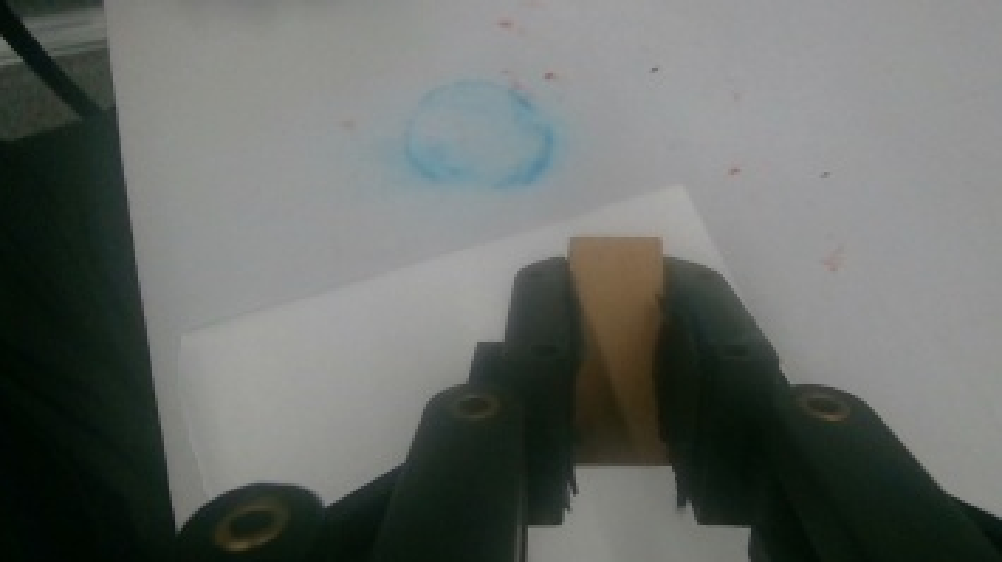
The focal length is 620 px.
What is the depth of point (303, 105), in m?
0.200
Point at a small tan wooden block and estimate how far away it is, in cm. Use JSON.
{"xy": [616, 264], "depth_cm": 10.3}
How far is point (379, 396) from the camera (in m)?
0.161
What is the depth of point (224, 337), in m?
0.164
